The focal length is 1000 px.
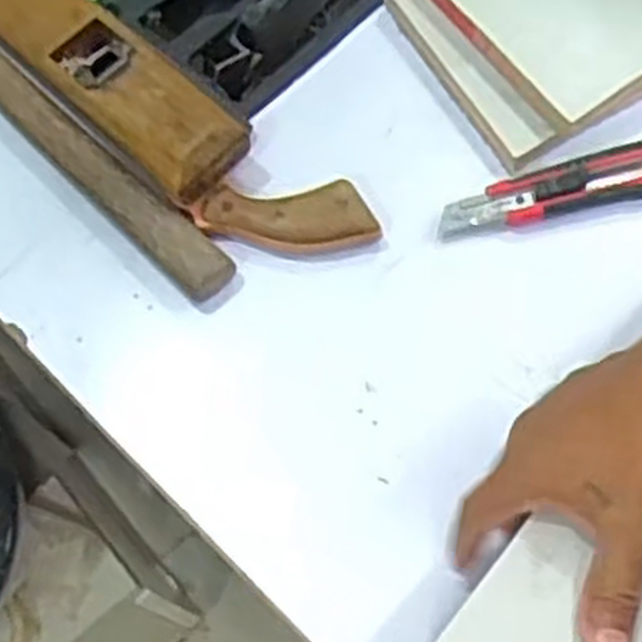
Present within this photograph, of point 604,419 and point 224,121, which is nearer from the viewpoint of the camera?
point 604,419

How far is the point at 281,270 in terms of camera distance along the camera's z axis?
1.984 ft

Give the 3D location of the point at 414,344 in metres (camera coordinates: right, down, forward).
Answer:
(0.055, 0.014, 0.586)

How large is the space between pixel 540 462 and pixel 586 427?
0.027 m

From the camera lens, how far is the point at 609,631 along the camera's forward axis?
1.379ft

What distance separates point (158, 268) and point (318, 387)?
122 mm

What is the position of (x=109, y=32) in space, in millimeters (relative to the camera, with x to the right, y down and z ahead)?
(-131, -178, 626)

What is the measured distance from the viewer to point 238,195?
59.9 centimetres

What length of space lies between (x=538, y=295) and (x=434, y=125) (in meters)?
0.127

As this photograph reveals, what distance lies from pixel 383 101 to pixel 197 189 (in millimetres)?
138

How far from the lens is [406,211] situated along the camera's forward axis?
2.001ft

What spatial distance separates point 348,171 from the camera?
62.3cm

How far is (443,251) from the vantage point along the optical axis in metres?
0.603

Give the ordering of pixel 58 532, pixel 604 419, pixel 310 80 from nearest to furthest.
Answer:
pixel 604 419, pixel 310 80, pixel 58 532

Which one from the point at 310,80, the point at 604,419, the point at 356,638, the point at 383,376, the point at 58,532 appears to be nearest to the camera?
the point at 604,419

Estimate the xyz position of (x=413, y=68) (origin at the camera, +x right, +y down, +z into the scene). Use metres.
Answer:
(0.059, -0.162, 0.643)

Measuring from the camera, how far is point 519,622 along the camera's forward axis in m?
0.442

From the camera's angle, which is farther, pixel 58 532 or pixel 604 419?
pixel 58 532

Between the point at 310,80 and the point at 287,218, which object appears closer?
the point at 287,218

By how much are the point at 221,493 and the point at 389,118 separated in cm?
25.6

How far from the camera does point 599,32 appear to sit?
0.627 meters

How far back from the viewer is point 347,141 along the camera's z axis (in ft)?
2.063

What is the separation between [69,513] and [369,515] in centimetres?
51.4
